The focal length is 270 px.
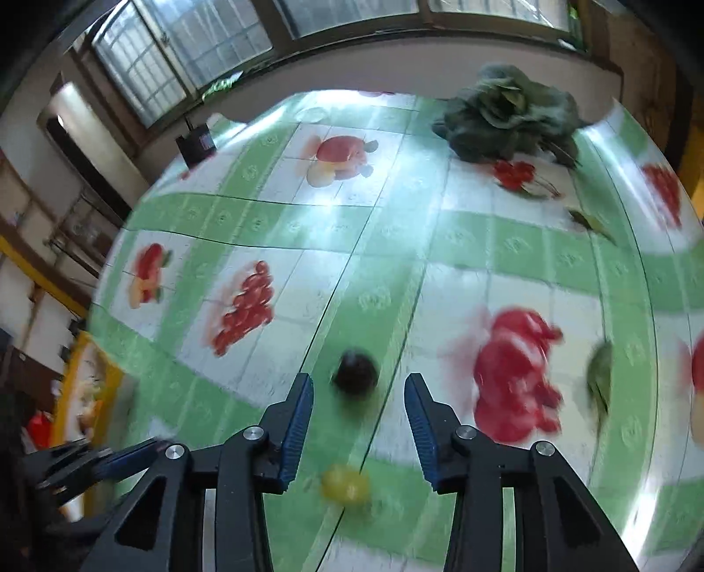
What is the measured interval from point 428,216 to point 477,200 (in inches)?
1.95

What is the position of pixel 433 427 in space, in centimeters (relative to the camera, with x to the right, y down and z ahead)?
(2.5, 3.7, 8.0)

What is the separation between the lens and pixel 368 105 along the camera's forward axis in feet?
0.981

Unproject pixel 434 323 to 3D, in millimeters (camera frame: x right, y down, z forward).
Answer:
(52, 7, 169)

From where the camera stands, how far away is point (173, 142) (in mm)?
1113

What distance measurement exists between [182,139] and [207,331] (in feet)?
1.075

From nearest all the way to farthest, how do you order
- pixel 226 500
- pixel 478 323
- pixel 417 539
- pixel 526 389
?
pixel 226 500 → pixel 417 539 → pixel 526 389 → pixel 478 323

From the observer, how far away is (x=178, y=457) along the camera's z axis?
60 millimetres

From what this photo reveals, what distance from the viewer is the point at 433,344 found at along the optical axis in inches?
6.43

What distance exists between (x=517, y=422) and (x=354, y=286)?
0.144 m

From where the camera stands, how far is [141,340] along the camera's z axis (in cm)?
25.3

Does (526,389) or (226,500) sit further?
(526,389)

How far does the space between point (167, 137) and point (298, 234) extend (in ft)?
5.467

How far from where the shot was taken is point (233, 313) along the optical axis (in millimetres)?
222

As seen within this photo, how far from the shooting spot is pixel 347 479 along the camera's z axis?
125 millimetres

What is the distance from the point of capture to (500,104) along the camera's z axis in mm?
185

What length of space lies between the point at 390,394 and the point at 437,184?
19.5cm

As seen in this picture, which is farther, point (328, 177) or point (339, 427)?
point (328, 177)

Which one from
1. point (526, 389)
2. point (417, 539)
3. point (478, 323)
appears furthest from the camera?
point (478, 323)

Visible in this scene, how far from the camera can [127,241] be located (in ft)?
1.007

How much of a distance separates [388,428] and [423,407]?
65mm

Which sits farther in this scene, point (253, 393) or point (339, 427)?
point (253, 393)

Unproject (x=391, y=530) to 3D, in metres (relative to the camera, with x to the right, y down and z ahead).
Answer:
(0.021, 0.124, 0.116)
